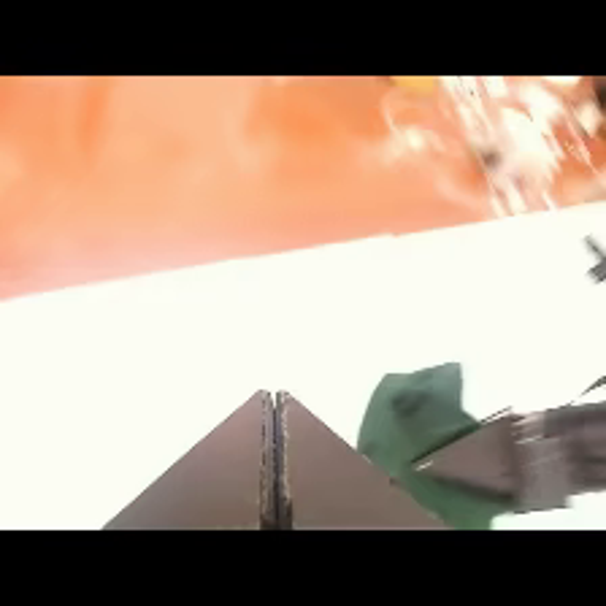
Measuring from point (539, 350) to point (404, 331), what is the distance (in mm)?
236

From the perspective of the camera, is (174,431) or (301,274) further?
(301,274)

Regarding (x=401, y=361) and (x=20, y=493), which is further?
(x=401, y=361)

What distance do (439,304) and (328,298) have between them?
186mm

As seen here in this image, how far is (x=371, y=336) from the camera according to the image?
2.677ft

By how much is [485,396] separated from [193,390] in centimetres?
39.1

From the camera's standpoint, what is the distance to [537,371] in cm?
90.9

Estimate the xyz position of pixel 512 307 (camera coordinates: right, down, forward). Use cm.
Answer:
(35.0, -1.0, 98.8)

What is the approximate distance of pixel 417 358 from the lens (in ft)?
2.709

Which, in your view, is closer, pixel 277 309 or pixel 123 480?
pixel 123 480

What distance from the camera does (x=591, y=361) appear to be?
98.1 cm

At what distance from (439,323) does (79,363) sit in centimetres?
49.0

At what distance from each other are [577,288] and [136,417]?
2.691 feet

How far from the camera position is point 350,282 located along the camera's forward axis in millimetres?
863

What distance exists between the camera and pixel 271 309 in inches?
30.43

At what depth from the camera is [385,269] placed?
3.003 ft

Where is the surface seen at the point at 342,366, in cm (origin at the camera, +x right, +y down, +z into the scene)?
(7.0, 6.2, 76.3)

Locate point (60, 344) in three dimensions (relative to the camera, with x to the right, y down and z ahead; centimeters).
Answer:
(-21.3, 3.0, 62.6)

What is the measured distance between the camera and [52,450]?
0.563m

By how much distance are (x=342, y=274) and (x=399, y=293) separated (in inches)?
3.49

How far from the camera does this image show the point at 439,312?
2.967 ft
